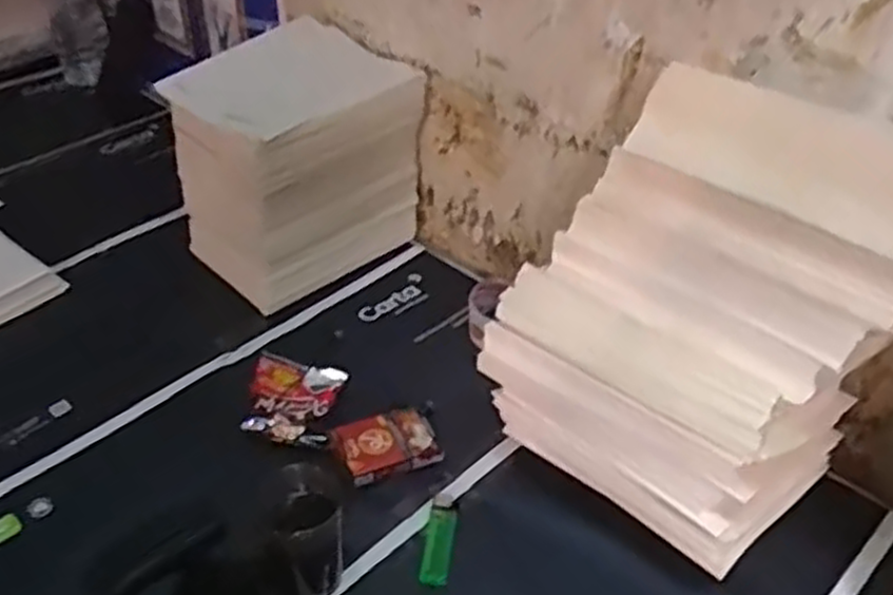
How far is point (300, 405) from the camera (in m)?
0.759
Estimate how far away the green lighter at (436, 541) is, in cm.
67.1
